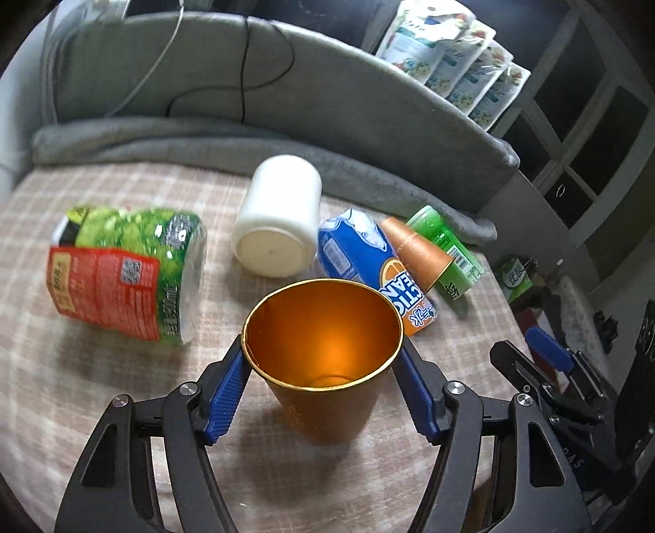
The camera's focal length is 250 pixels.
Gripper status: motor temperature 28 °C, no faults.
(1) From where the camera sits, does the white jar near 278,226 lie nearer than the red-green bottle near 123,271? Answer yes or no.
Solution: No.
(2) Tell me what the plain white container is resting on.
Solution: a checked cloth
(3) how much farther is the point at 523,240 compared to the orange paper cup near 328,394
Reply in plain English.
Solution: That's about 0.471 meters.
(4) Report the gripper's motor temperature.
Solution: The gripper's motor temperature is 28 °C.
(5) The point at 386,99 closer than the point at 274,486? Answer yes or no.
Solution: No.
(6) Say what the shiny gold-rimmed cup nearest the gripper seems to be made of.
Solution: It seems to be made of metal or a material with a metallic finish.
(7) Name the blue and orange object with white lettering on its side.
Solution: a drink can
